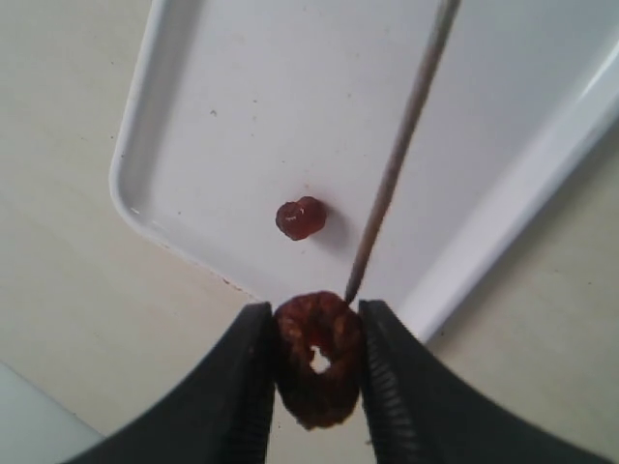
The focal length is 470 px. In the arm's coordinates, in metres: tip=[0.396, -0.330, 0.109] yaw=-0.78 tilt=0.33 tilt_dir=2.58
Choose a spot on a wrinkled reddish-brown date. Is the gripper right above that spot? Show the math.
Wrinkled reddish-brown date: pixel (314, 319)
Going straight down, the gripper lands at: (314, 337)
Offset right in the image: about 0.001 m
Offset up in the image: about 0.010 m
Image right, in the arm's axes = (cos(yaw), sin(yaw)) = (cos(-0.78), sin(-0.78)) = (0.711, -0.703)
Image up, in the arm's axes = (-sin(yaw), cos(yaw)) = (0.703, 0.711)
Move = offset right * image right + offset up * image up = 0.001 * (0.711, -0.703) + 0.010 * (0.703, 0.711) = (0.008, 0.006) m
New position = tip + move = (0.396, -0.330) + (0.008, 0.006) = (0.404, -0.324) m
Length of the move = sqrt(0.008^2 + 0.006^2) = 0.010 m
Lined up (within 0.02 m)? 0.010 < 0.02, so yes
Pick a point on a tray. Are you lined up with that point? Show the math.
Tray: pixel (265, 103)
Going straight down, the gripper lands at: (314, 337)
Offset right in the image: about -0.063 m
Offset up in the image: about 0.030 m
Image right, in the arm's axes = (cos(yaw), sin(yaw)) = (cos(-0.78), sin(-0.78)) = (0.711, -0.703)
Image up, in the arm's axes = (-sin(yaw), cos(yaw)) = (0.703, 0.711)
Move = offset right * image right + offset up * image up = -0.063 * (0.711, -0.703) + 0.030 * (0.703, 0.711) = (-0.024, 0.066) m
New position = tip + move = (0.396, -0.330) + (-0.024, 0.066) = (0.372, -0.264) m
Length of the move = sqrt((-0.024)^2 + 0.066^2) = 0.070 m
Lined up (within 0.02 m)? 0.070 >= 0.02, so no
